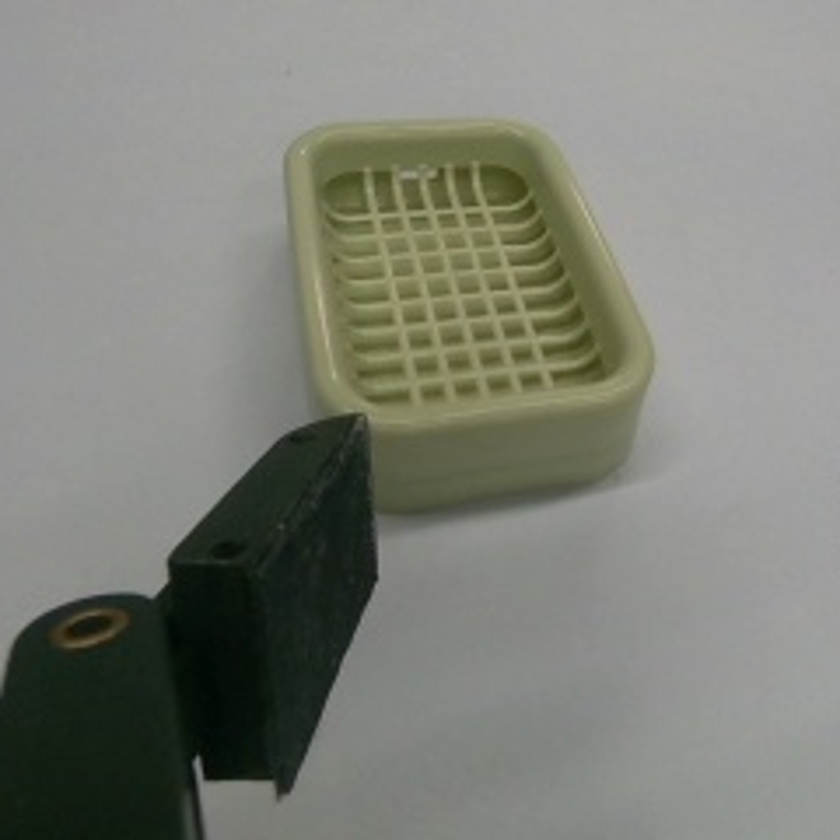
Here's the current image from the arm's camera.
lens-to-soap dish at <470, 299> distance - 8.6 inches
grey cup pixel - Can't see any grey cup
